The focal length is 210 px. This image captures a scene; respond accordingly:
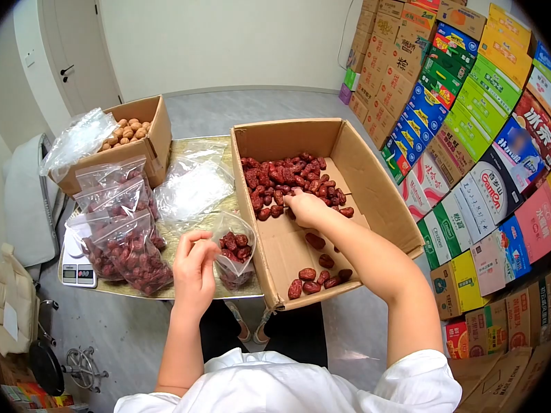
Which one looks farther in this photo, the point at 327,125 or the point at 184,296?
the point at 327,125

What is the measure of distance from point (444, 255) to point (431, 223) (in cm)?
27.4

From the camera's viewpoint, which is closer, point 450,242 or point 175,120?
point 450,242

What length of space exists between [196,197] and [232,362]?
45.0 cm

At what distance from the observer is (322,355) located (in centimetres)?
56.4

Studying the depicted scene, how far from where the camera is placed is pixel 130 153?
406mm

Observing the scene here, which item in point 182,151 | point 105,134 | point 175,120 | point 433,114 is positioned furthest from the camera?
point 175,120

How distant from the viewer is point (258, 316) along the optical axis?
3.373 feet

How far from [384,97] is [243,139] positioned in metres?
1.854

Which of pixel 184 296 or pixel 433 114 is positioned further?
pixel 433 114

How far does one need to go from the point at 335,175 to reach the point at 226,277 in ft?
1.448

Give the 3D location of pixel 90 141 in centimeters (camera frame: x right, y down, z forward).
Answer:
(-52.4, -18.8, 40.9)

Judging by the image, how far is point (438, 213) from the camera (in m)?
1.205

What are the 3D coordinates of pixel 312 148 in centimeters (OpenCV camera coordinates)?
(11.6, -18.1, 63.5)

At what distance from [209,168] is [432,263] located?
1598 millimetres

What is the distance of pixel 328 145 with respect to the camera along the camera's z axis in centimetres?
63.8

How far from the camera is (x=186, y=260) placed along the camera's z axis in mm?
260

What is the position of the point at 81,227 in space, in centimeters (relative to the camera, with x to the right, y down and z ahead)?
(-45.0, 4.9, 33.4)

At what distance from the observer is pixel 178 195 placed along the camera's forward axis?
21.47 inches

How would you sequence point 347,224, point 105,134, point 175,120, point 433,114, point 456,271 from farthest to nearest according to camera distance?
1. point 175,120
2. point 433,114
3. point 456,271
4. point 105,134
5. point 347,224

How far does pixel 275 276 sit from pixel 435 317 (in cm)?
34.3

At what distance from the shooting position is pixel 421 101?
124.7 cm

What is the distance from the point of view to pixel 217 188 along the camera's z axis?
0.572 meters
